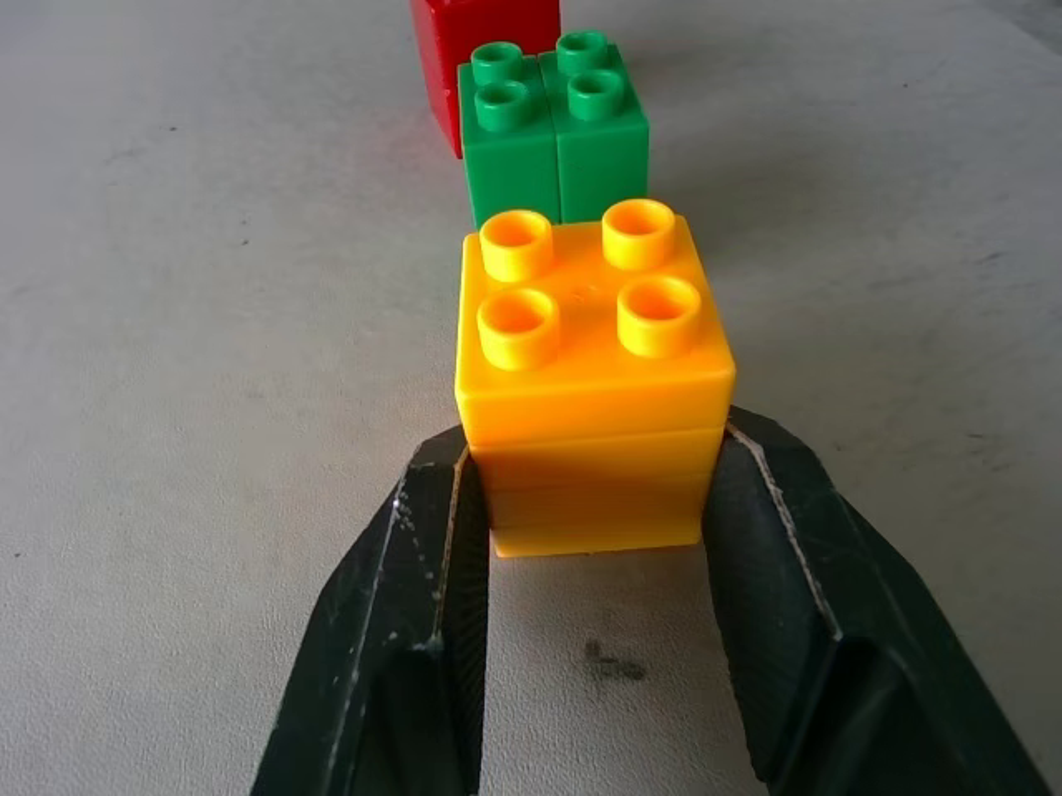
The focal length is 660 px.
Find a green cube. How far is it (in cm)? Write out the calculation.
Location: (594, 108)
Endpoints: (555, 130), (646, 117)
Apparent size = √((646 − 555)² + (130 − 117)²) = 92 px
Real size ≈ 1.4 cm
Distance from the camera = focal length × real size ÷ apparent size = 660 × 1.4 ÷ 92 = 10.0 cm
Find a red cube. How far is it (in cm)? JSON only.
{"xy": [452, 29], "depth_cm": 14.4}
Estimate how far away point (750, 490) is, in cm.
7.9
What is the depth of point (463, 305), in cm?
8.5
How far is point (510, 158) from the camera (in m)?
0.10
